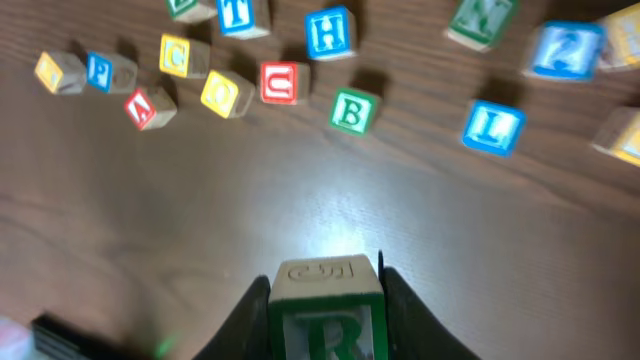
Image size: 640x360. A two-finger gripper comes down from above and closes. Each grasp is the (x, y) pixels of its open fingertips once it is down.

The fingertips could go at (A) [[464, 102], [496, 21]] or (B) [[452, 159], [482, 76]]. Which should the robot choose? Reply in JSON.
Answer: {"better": "B", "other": "finger_hits_object"}

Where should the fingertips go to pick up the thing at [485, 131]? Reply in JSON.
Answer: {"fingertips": [[448, 114], [527, 135]]}

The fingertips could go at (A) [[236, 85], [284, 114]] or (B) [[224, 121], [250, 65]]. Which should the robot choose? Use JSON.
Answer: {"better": "B", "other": "finger_hits_object"}

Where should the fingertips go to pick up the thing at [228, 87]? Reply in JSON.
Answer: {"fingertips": [[224, 130], [249, 55]]}

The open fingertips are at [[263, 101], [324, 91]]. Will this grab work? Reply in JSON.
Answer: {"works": true}

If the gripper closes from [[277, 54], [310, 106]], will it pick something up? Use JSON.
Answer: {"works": true}

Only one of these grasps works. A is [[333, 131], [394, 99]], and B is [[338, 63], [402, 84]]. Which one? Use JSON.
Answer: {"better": "A", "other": "slips"}

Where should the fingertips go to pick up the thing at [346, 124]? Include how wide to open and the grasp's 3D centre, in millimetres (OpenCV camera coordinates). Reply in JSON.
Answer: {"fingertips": [[328, 100], [390, 120]], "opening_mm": 54, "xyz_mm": [34, -55, 263]}

